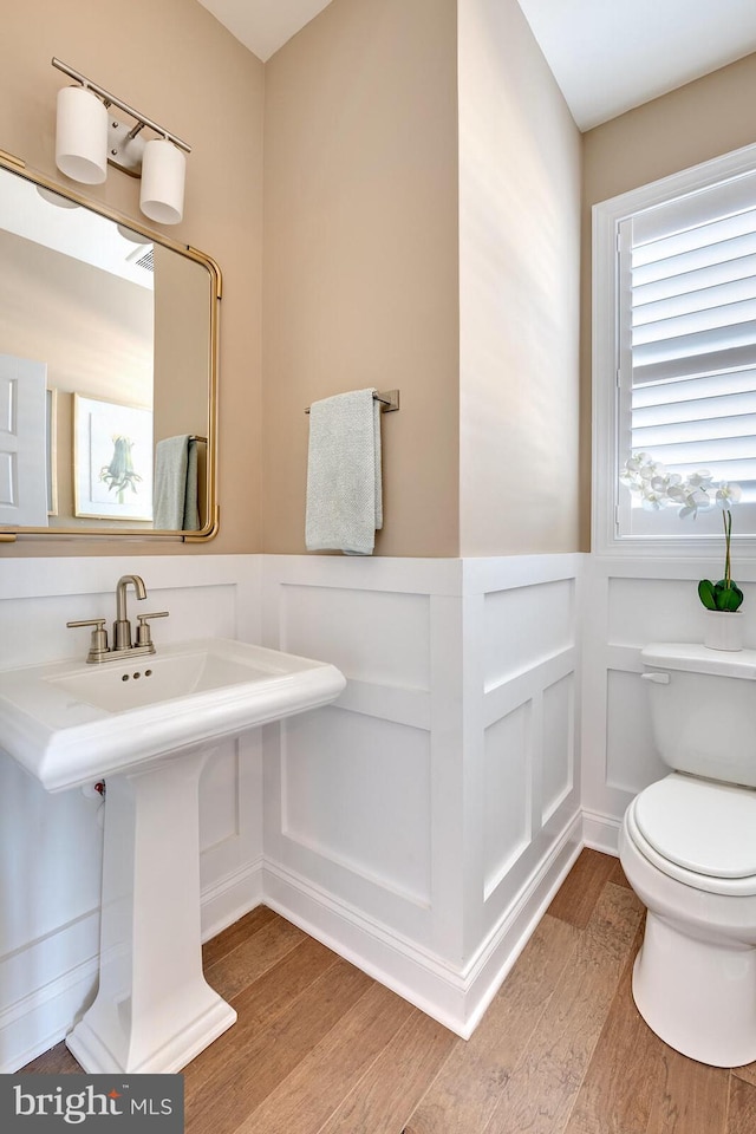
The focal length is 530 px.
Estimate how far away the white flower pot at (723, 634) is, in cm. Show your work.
Opposite edges: (723, 611), (723, 651)
True span ≈ 12.0 cm
Apparent span = 651 − 611 = 40 px
Depth = focal length × true span / apparent span = 530 × 12.0 / 40 = 159.0 cm
